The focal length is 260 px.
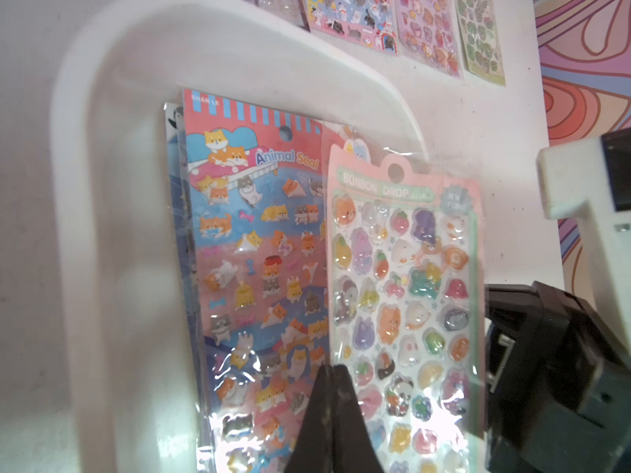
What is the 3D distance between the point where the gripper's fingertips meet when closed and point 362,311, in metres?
0.036

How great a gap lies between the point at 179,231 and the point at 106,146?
47 mm

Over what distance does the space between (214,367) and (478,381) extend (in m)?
0.126

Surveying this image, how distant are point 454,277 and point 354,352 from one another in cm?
5.7

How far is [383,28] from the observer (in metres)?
0.227

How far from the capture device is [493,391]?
126mm

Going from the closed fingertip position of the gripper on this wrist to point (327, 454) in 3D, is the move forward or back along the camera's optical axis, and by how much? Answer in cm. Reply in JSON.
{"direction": "back", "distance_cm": 3.5}

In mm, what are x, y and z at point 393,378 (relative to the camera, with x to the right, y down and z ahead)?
(38, 64, 128)

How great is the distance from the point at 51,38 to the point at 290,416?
196mm

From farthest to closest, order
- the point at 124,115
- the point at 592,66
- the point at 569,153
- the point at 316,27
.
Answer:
the point at 592,66 → the point at 316,27 → the point at 124,115 → the point at 569,153

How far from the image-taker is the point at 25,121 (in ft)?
0.369

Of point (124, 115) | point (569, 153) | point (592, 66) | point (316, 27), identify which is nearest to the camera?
point (569, 153)

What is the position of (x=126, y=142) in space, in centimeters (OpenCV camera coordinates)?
(-8.9, -4.2, 12.9)

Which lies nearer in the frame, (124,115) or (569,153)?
(569,153)

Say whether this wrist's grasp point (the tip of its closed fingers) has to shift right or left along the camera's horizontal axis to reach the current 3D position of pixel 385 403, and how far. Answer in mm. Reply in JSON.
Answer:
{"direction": "right", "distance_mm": 29}

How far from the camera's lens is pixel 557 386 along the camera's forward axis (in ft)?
0.339

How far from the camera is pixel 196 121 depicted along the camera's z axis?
0.412 ft

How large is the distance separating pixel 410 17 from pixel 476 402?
304 mm

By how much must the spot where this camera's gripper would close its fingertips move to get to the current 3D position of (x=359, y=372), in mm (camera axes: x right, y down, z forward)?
(16, 10, 27)

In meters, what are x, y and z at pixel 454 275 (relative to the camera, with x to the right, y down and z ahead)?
(0.066, 0.017, 0.122)

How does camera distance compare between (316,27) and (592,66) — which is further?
(592,66)

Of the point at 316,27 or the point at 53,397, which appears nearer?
the point at 53,397

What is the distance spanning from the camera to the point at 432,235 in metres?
0.122

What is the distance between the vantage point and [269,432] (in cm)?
13.6

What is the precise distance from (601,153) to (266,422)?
0.620ft

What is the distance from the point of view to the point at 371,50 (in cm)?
22.0

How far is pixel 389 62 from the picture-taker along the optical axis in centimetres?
23.1
